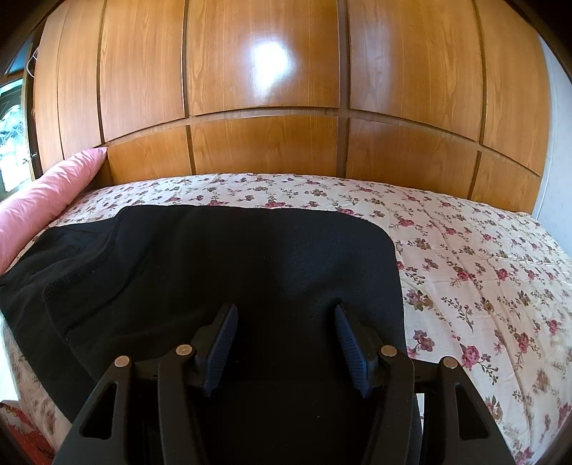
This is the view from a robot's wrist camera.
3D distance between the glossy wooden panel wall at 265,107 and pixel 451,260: 18.3 inches
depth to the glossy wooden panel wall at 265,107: 16.6 inches
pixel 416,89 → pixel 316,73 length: 8.9 inches
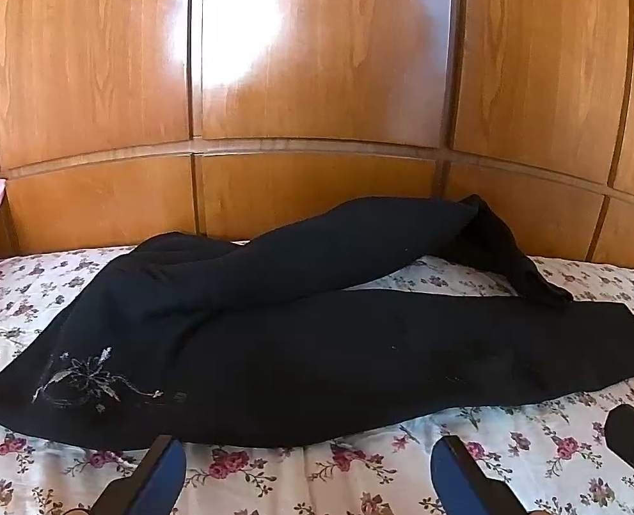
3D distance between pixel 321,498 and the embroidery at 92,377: 8.3 inches
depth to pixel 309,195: 23.9 inches
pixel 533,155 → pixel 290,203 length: 16.6 inches
